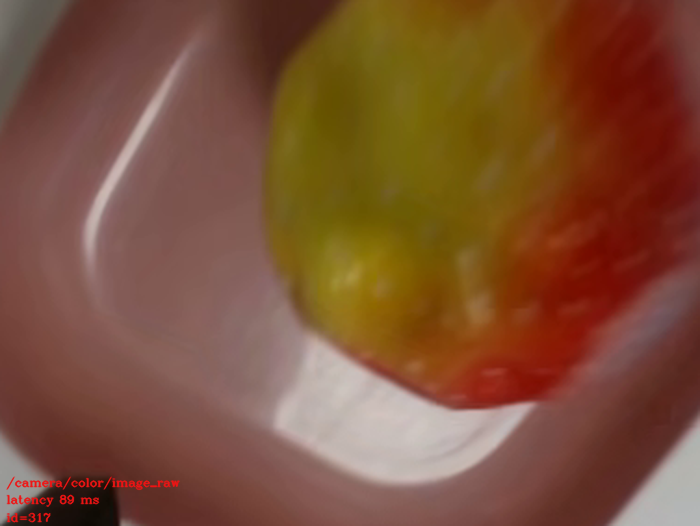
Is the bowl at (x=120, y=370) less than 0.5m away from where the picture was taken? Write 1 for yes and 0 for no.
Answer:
1
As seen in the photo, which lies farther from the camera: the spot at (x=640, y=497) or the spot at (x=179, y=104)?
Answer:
spot at (x=640, y=497)
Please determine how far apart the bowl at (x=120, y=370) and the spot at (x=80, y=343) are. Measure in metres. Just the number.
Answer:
0.009
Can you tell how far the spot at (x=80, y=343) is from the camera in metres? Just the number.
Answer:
0.209
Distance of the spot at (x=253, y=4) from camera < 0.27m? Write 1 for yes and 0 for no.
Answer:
1
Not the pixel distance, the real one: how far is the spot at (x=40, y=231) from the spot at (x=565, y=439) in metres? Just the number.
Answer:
0.106
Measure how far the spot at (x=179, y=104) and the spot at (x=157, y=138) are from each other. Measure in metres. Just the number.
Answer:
0.007
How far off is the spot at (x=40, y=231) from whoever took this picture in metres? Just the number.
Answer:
0.201
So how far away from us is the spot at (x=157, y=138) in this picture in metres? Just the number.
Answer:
0.198
